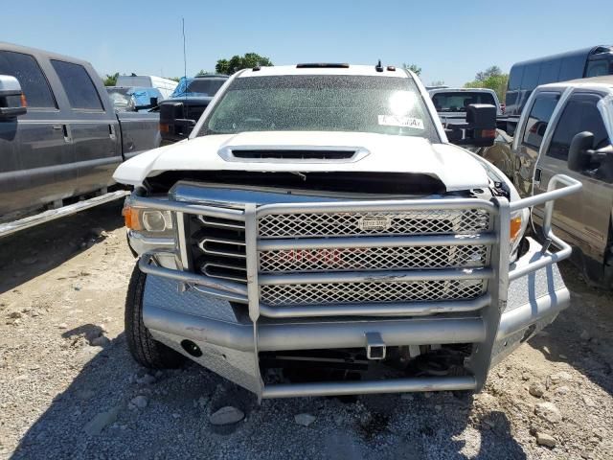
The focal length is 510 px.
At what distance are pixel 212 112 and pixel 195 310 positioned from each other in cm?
201

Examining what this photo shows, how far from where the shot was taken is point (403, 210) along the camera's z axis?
2156mm

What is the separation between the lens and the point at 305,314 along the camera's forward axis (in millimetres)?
2266

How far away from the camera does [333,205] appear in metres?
2.12

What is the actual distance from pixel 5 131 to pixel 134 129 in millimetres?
2481

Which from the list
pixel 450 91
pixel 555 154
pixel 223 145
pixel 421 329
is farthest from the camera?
pixel 450 91

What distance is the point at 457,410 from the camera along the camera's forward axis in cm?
288

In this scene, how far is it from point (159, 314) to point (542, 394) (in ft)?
7.49

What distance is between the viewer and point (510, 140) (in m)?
6.60

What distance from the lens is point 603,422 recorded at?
2.77m

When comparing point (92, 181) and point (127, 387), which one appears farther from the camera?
point (92, 181)

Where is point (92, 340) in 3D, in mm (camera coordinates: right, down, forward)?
(-1540, 796, 3637)

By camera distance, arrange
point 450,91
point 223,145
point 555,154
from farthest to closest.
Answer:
point 450,91 → point 555,154 → point 223,145

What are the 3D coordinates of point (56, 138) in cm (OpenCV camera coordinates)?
(-251, -92, 509)

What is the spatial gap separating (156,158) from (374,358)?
1.54m

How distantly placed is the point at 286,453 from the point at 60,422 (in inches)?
49.7

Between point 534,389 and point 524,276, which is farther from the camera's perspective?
point 534,389

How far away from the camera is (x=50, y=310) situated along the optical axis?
164 inches

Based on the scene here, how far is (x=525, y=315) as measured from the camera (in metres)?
2.46

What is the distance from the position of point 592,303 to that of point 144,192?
387 centimetres

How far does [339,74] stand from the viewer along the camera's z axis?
13.3 ft

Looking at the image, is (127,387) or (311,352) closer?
(311,352)

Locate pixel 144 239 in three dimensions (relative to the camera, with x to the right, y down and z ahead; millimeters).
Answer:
(-819, 46, 2551)
